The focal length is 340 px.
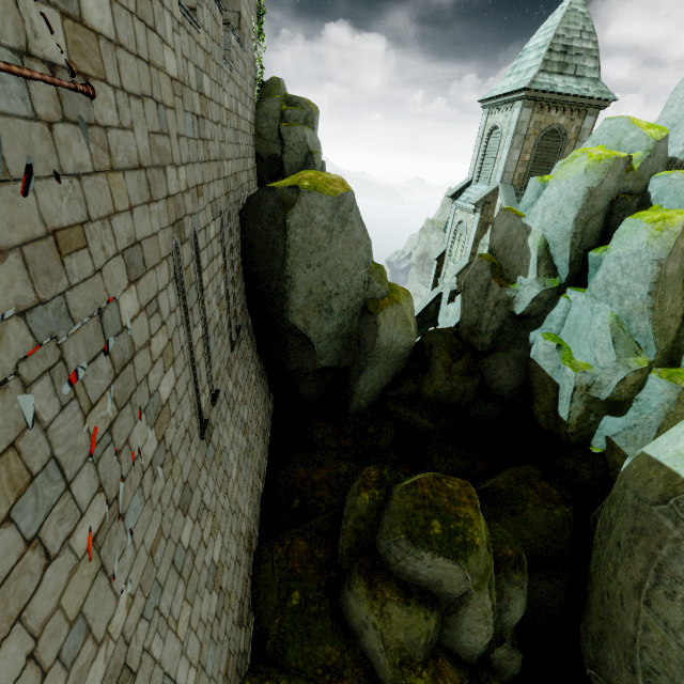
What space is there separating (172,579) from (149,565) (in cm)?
79

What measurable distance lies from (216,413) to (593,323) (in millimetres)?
10749

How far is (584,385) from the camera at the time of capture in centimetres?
1033

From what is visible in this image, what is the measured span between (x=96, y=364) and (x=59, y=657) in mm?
2267

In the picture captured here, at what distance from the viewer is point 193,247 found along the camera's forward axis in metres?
5.72

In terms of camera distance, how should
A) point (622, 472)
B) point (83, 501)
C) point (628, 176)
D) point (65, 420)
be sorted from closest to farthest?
point (65, 420) → point (83, 501) → point (622, 472) → point (628, 176)

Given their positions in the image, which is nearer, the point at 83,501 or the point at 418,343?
the point at 83,501

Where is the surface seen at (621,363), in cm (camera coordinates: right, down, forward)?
(787, 62, 962)

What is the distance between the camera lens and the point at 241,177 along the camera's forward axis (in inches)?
402

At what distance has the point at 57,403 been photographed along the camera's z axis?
8.34ft

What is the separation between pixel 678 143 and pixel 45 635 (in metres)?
17.7

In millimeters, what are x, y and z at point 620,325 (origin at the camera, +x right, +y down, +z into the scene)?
(7893, -470, 9695)

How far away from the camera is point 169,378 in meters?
4.81

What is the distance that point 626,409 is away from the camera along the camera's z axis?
10195 mm

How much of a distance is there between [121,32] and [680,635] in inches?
414

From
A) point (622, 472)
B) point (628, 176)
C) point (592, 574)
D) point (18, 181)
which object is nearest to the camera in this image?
point (18, 181)

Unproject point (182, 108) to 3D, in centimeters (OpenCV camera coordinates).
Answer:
(-235, -344, 504)

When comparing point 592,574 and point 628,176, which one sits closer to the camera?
point 592,574

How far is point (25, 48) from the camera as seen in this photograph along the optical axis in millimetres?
2166

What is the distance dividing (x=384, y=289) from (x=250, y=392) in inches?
221

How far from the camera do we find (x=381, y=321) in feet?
37.8

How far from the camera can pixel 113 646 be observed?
346 cm

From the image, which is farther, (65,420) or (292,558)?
(292,558)
